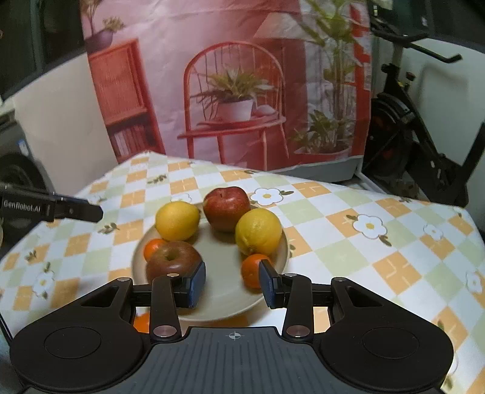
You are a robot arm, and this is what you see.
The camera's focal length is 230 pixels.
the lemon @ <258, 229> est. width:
5.3 cm
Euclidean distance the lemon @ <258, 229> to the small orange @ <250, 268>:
4.4 cm
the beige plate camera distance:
23.5 cm
